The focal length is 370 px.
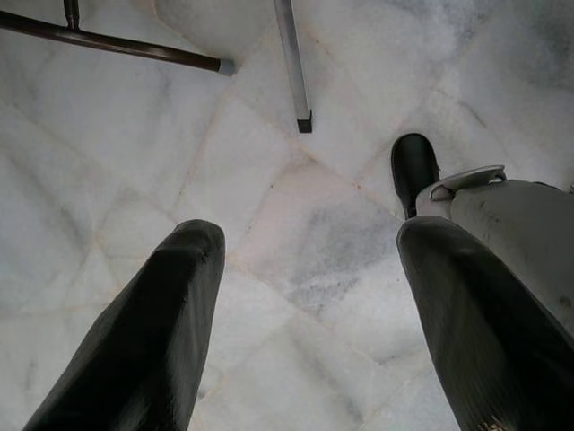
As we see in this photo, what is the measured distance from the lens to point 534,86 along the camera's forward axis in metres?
0.550

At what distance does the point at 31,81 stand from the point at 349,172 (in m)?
0.624

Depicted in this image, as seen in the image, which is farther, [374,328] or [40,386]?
[40,386]

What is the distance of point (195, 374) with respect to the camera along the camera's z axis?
74 mm

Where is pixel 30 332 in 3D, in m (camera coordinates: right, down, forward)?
(-0.596, 0.266, 0.843)

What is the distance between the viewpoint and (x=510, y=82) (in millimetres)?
554

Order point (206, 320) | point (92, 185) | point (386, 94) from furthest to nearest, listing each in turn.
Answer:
point (92, 185), point (386, 94), point (206, 320)

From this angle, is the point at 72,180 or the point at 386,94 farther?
the point at 72,180

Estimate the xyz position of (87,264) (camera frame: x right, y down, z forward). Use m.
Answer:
(-0.422, 0.099, 0.763)

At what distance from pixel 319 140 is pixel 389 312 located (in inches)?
13.07

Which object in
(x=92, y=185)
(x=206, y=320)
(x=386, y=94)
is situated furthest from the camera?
(x=92, y=185)

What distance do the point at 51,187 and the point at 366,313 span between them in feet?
2.194

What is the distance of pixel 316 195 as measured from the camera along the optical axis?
0.638 m

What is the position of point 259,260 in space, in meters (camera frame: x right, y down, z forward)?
(-0.056, 0.082, 0.681)

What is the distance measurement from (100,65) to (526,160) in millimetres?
739

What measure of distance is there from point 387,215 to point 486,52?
11.30 inches

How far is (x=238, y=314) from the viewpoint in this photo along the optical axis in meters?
0.722

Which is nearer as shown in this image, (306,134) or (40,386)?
(306,134)

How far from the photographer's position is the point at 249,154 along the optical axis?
642mm

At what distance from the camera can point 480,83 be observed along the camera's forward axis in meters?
0.561

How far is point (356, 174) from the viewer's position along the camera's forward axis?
619 millimetres

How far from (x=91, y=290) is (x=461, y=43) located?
0.831 m

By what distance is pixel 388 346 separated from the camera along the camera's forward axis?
2.234 feet
